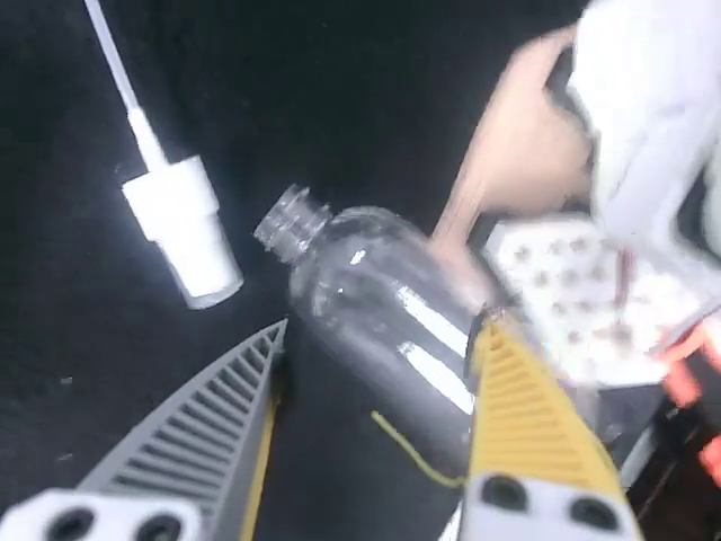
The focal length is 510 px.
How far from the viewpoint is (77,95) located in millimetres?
172

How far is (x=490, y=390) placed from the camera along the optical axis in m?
0.108

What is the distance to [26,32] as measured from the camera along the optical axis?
16.9cm

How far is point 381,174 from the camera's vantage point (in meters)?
0.175

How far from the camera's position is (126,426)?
18.8 cm

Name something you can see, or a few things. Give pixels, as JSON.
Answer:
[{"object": "clear bottle", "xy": [383, 327]}]

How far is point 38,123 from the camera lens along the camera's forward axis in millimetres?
173

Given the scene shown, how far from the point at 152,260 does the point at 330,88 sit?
0.085 m

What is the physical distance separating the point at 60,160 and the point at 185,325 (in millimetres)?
70

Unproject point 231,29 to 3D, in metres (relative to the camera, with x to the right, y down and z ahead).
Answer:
(-0.038, -0.076, 0.169)

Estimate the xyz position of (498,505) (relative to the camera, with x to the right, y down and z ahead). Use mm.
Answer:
(23, 37, 78)

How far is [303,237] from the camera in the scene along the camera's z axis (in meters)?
0.160

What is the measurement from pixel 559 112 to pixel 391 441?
13.1 centimetres

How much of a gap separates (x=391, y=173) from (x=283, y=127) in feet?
0.130

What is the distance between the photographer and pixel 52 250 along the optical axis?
179 mm
